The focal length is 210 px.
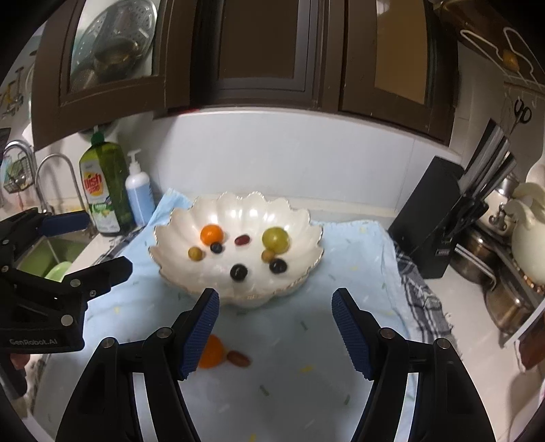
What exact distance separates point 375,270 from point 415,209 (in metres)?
0.155

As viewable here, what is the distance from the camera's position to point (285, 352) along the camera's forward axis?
23.3 cm

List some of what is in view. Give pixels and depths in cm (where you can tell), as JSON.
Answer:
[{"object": "green fruit", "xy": [275, 239], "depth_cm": 35.9}, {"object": "light blue cloth", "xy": [307, 381], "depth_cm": 20.0}, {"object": "black knife block", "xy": [439, 211], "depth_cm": 28.3}, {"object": "sink", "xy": [58, 252]}, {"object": "white scalloped bowl", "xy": [307, 218], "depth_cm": 38.5}, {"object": "green dish soap bottle", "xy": [104, 190], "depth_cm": 33.2}]

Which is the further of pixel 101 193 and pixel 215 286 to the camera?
pixel 101 193

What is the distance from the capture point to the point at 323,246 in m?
0.406

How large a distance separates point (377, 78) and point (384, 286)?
46.1cm

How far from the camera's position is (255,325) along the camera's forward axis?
0.867 feet

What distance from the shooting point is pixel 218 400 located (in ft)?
0.567

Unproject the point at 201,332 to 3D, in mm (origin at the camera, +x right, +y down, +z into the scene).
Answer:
(-34, 45, 84)

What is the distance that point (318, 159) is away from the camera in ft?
1.358

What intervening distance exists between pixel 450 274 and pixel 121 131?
2.799ft

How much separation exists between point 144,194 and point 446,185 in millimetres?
595

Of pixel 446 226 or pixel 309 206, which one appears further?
pixel 309 206

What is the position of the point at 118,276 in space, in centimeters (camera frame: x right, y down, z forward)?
(-10.3, 2.8, 10.8)

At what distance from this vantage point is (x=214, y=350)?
204mm

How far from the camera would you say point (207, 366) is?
0.199 metres

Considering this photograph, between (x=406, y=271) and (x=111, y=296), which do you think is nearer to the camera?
(x=111, y=296)

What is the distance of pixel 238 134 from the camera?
0.386 meters
